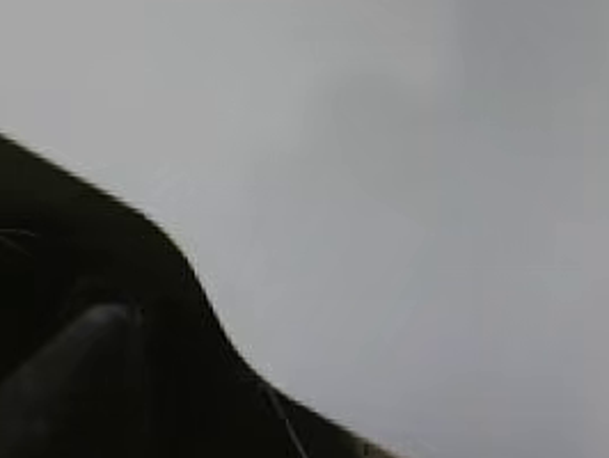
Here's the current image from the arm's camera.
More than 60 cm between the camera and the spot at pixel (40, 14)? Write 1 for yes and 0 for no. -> 0
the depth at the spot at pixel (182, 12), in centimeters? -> About 32.5 cm
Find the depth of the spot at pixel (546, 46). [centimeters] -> About 31.1 cm
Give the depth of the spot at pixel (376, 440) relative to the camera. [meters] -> About 0.308 m
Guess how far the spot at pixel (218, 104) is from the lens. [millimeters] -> About 322 mm
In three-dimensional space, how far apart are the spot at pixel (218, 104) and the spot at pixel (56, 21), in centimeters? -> About 5.3 cm
